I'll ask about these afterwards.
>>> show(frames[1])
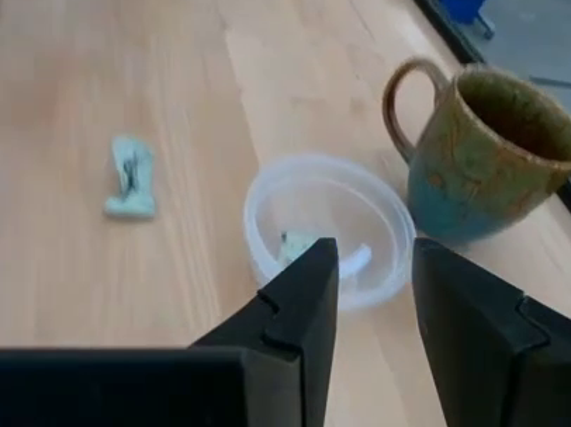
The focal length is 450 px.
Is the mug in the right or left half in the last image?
right

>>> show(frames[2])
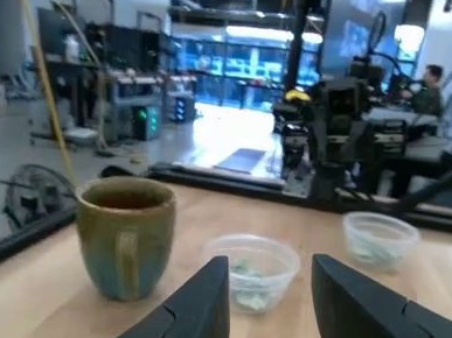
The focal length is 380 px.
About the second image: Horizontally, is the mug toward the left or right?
left

